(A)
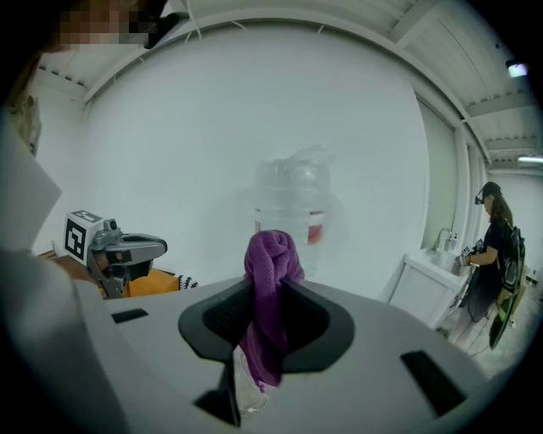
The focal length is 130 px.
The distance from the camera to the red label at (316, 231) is 413 millimeters.
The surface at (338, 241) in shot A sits 750 millimeters from the camera.
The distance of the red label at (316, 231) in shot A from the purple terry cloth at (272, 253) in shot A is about 338 millimeters.
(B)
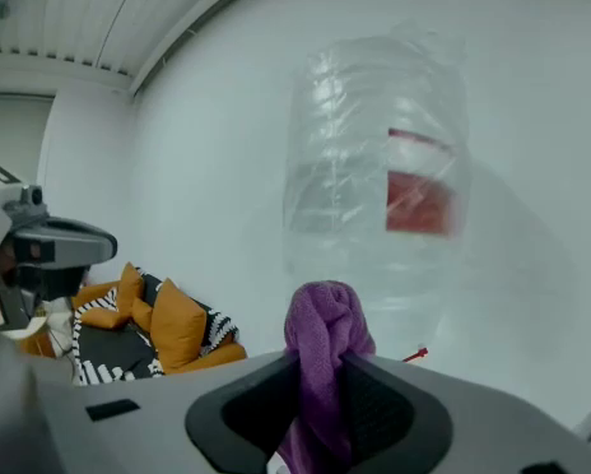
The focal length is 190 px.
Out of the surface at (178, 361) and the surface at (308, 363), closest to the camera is the surface at (308, 363).
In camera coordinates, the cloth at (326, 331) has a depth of 94 millimeters.
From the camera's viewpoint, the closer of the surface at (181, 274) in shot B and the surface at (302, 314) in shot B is the surface at (302, 314) in shot B.
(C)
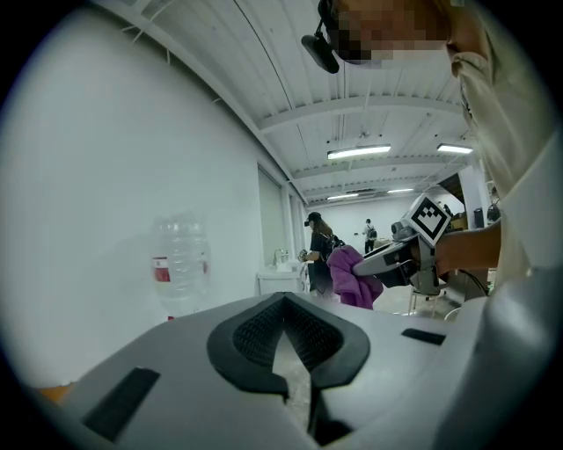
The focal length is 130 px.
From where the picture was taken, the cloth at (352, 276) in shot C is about 223 millimeters away.
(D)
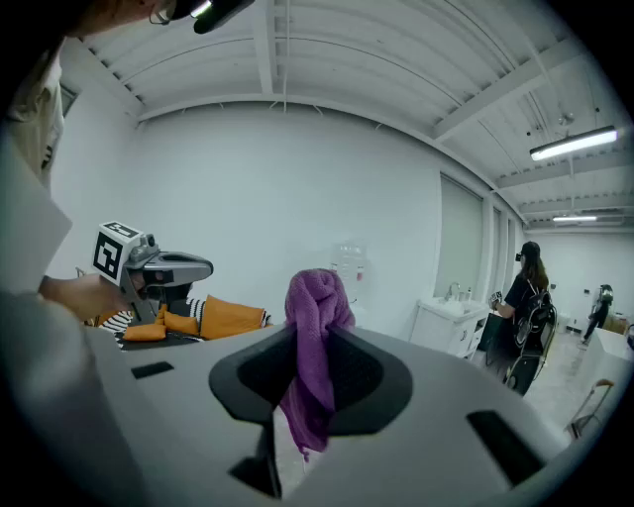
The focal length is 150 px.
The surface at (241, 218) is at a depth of 1251 millimeters.
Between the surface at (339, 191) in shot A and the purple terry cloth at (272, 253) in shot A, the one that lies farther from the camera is the surface at (339, 191) in shot A.
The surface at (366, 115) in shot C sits 1677 millimeters from the camera.
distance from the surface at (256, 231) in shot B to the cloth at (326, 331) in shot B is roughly 664 millimeters
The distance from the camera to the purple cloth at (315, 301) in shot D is 102 millimeters.
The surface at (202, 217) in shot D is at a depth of 1182 millimeters.
